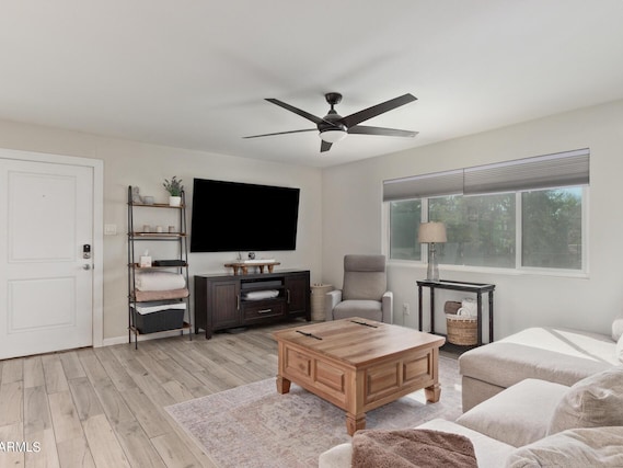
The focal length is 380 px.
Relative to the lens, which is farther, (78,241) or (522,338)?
(78,241)

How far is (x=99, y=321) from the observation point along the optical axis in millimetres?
4295

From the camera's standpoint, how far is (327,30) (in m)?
2.16

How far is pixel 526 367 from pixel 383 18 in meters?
2.22

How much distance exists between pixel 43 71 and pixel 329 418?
314 centimetres

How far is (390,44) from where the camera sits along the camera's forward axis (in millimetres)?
2305

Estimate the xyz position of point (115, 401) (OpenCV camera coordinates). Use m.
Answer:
(-1.46, 1.25, 2.84)

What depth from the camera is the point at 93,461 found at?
2.08 meters

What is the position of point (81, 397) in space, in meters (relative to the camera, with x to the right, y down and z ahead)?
(-1.77, 1.25, 2.93)

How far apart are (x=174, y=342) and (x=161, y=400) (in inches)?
66.8

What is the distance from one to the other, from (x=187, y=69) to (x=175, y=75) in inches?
5.7

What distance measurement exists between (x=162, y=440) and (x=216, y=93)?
8.21 feet

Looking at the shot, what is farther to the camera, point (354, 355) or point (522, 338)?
point (522, 338)

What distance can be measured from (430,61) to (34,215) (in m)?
4.06

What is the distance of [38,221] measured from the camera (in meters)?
3.98

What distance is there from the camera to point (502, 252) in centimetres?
413

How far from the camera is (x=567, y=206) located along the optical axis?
363 centimetres

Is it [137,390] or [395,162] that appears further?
[395,162]

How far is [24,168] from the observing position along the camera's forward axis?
391 cm

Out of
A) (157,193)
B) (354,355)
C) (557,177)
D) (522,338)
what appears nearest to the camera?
(354,355)

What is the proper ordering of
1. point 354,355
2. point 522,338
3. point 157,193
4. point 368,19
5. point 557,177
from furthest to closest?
1. point 157,193
2. point 557,177
3. point 522,338
4. point 354,355
5. point 368,19

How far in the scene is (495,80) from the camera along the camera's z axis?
280cm

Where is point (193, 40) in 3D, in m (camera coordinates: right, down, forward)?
(-0.71, -1.16, 2.27)
